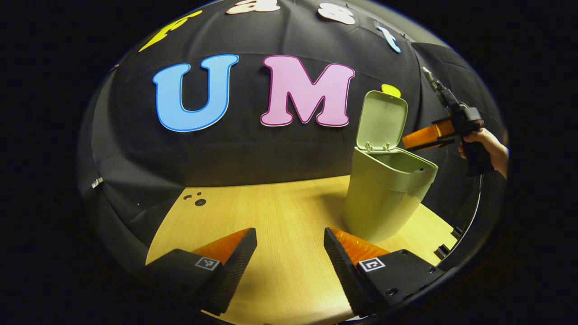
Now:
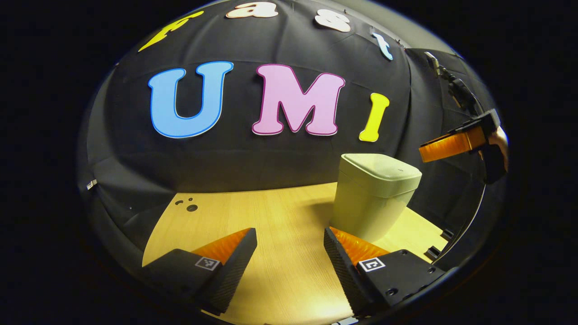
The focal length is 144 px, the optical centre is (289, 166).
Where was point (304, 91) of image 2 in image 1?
[313, 81]
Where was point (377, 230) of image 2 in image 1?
[390, 226]
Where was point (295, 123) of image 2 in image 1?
[305, 114]
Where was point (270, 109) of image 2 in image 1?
[278, 100]
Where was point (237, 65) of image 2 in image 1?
[242, 57]
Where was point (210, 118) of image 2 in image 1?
[217, 110]
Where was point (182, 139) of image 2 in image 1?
[189, 133]
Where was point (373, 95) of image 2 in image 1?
[384, 86]
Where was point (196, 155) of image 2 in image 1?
[204, 149]
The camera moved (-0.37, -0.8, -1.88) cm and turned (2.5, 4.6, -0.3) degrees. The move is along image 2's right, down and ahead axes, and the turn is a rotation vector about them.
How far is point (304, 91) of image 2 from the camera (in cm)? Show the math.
In image 1: (313, 81)
Lens distortion: too large to triangulate
Estimated depth ≈ 47.1 cm
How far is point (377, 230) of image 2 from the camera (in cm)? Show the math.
In image 1: (390, 226)
Lens distortion: too large to triangulate
Estimated depth ≈ 31.5 cm
